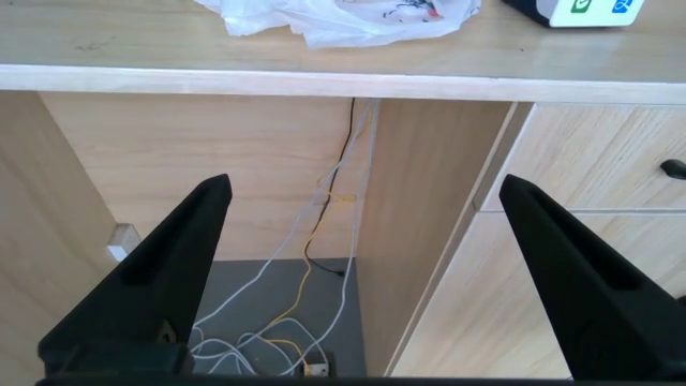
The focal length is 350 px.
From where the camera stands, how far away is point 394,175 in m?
0.687

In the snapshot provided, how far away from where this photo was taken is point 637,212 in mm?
438

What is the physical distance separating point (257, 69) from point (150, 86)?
0.265ft

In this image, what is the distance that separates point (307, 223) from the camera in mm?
1114

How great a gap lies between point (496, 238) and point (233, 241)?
0.931 metres

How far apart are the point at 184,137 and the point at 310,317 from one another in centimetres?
64.7

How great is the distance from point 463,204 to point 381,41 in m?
0.213

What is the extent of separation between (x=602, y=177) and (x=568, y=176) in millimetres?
42

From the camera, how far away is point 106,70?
9.90 inches

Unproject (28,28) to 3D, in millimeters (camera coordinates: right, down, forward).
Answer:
(-242, -138, 281)

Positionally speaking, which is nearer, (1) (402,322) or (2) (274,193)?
(1) (402,322)

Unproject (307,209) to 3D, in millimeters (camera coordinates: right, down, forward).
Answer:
(-91, 21, 1068)

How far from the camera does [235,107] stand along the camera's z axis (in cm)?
81.1

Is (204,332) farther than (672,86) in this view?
Yes

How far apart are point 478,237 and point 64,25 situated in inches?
17.40

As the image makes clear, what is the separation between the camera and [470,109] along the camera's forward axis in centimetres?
37.7

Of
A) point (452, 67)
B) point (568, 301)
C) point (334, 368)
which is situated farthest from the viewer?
point (334, 368)

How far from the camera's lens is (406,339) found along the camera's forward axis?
0.628m

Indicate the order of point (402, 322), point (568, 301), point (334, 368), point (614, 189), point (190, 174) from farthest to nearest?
point (334, 368) > point (190, 174) > point (402, 322) > point (614, 189) > point (568, 301)

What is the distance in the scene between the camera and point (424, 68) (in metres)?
0.270

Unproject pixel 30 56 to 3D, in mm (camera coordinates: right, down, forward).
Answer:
(-220, -106, 257)

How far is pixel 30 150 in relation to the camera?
754 mm

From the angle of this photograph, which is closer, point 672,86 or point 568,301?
point 568,301
